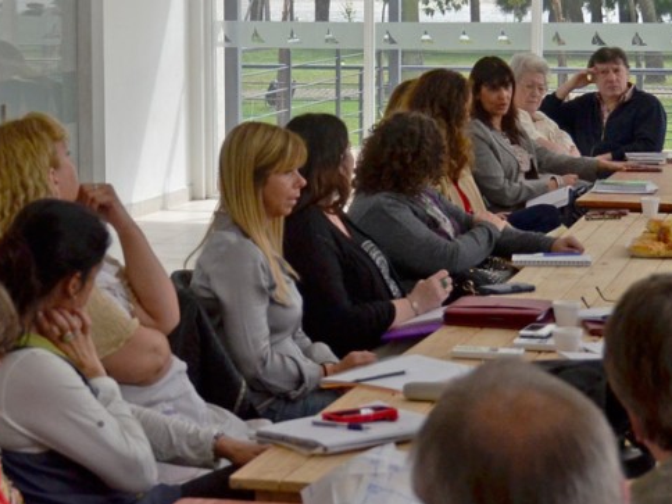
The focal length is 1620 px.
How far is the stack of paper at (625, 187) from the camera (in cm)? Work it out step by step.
Opposite edges: (593, 186), (658, 187)
Physical size parallel to the image plane ≈ 31.0 cm
Apparent size = √((658 − 593)² + (187 − 186)²) = 65 px
Distance = focal length × physical size / apparent size = 1620 × 31.0 / 65 = 772.6 cm
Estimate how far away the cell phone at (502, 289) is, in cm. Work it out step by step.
Opposite edges: (475, 290), (535, 287)
Physical size parallel to the image plane ≈ 19.1 cm
Apparent size = √((535 − 475)² + (290 − 287)²) = 60 px
Distance = focal length × physical size / apparent size = 1620 × 19.1 / 60 = 515.7 cm
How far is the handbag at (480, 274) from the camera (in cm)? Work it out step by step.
Opposite edges: (452, 294), (518, 268)
Physical size parallel to the image plane ≈ 26.9 cm
Apparent size = √((518 − 452)² + (294 − 268)²) = 71 px
Distance = focal length × physical size / apparent size = 1620 × 26.9 / 71 = 613.8 cm
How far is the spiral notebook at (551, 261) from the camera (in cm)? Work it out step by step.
Opposite edges: (511, 260), (592, 260)
Physical size parallel to the image plane ≈ 28.9 cm
Apparent size = 592 − 511 = 81 px
Distance = focal length × physical size / apparent size = 1620 × 28.9 / 81 = 578.0 cm
